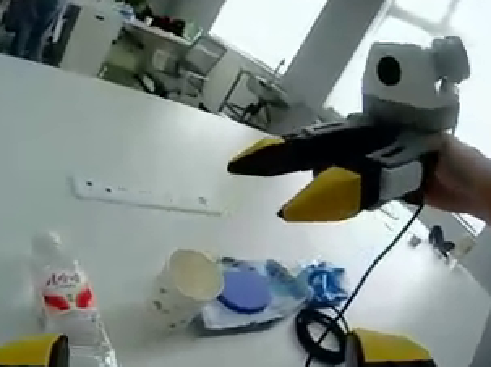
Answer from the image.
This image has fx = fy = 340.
What's your best estimate of how long the white paper cup is (cm)? Answer in JSON.
Answer: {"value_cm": 8.6}
How wide is the white paper cup from the gripper's point of view (cm)? Answer in JSON.
Answer: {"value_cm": 5.5}
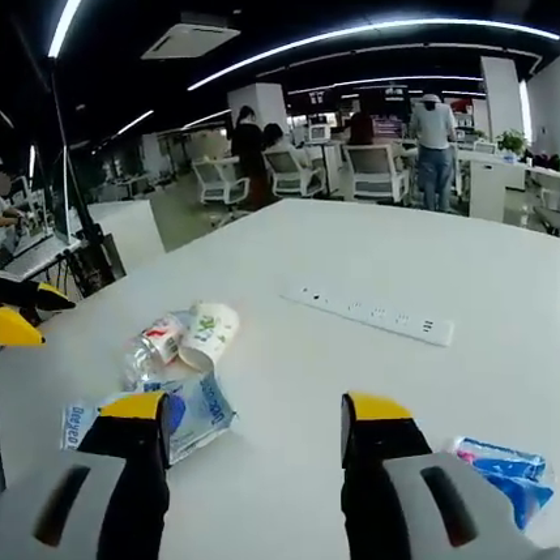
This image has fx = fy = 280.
What's your best estimate of how long the paper cup is (cm)? Answer in JSON.
Answer: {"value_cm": 9.7}
How wide is the paper cup from the gripper's point of view (cm)? Answer in JSON.
Answer: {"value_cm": 5.5}
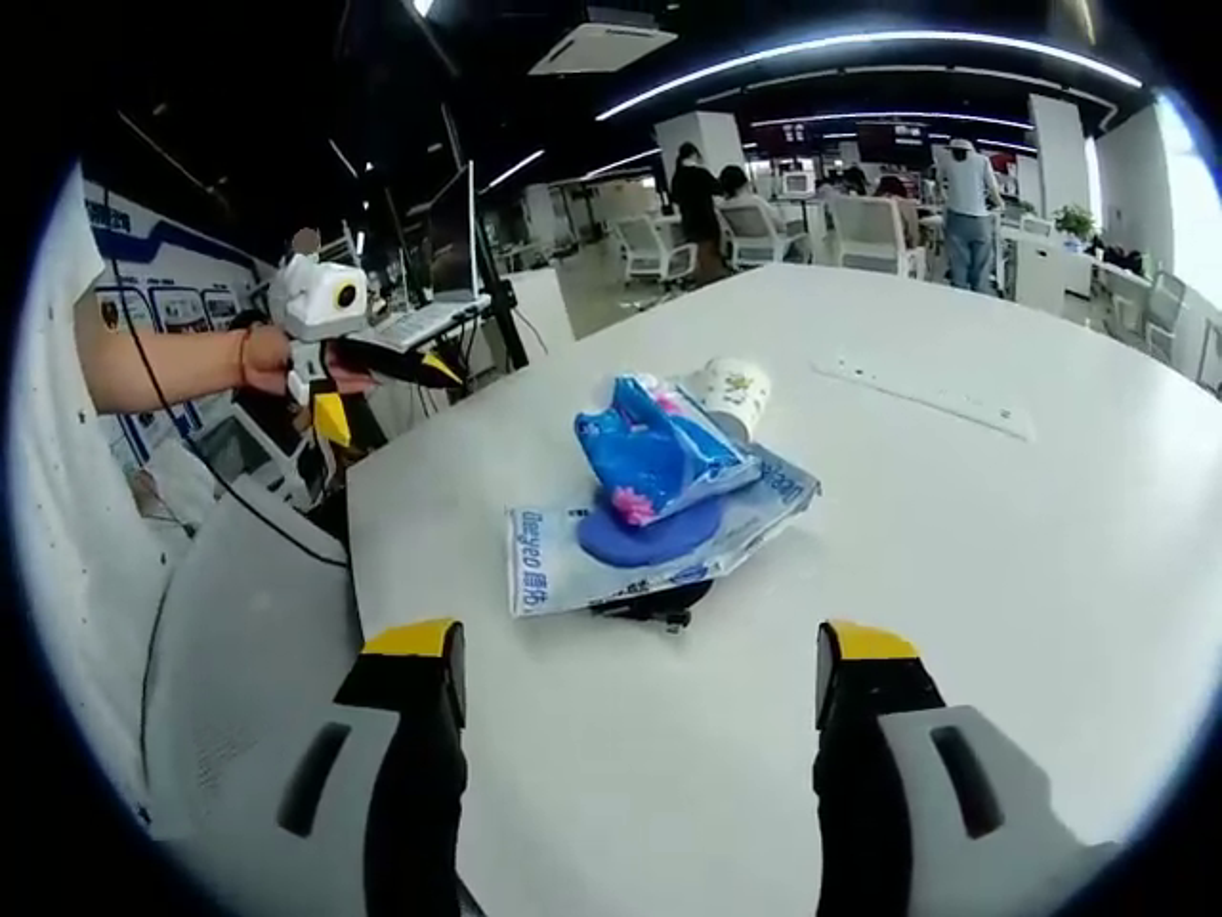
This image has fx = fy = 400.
How wide is the blue tissue pack at (659, 457) from the gripper's point of view (cm)? Answer in JSON.
Answer: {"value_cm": 10.2}
